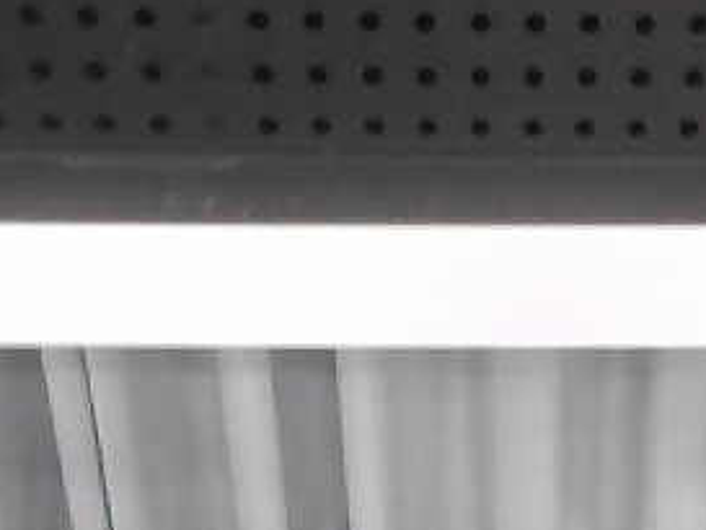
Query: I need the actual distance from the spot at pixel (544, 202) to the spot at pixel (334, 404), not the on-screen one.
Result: 0.90 m
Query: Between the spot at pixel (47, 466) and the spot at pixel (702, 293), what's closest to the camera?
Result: the spot at pixel (702, 293)
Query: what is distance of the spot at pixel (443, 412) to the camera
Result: 1.30 m
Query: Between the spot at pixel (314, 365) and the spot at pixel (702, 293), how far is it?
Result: 0.88 m
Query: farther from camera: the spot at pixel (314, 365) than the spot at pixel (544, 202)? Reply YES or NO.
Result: YES
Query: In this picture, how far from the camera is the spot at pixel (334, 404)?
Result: 1.30 m
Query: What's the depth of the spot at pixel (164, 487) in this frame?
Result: 1.31 m
